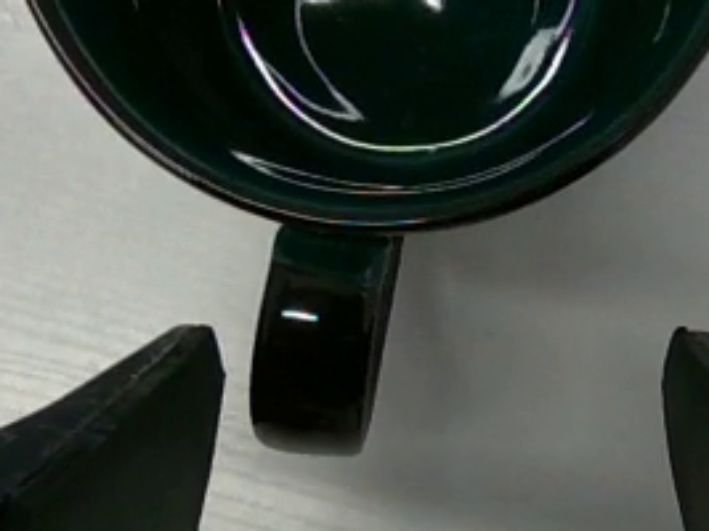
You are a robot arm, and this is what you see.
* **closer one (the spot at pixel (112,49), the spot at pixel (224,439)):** The spot at pixel (112,49)
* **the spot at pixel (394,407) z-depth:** 20.6cm
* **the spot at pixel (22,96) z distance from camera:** 20.8cm
